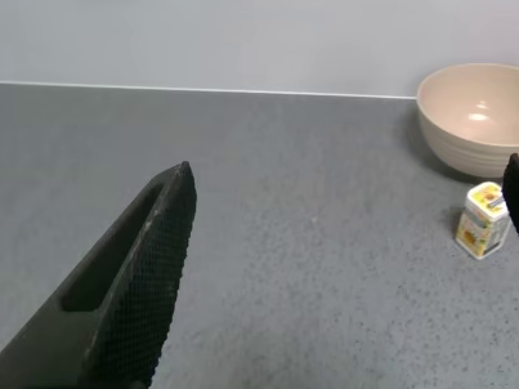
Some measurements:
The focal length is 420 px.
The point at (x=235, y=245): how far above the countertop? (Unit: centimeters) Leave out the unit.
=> 0
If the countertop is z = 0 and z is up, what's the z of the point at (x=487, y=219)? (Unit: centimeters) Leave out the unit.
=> 7
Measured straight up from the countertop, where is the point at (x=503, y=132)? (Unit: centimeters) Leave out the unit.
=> 3
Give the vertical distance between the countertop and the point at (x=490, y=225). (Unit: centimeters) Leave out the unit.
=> 6
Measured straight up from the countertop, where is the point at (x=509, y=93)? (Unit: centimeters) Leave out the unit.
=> 7
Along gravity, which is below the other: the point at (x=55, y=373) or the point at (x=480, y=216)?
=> point at (x=480, y=216)
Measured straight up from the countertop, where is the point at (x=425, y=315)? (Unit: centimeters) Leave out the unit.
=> 0
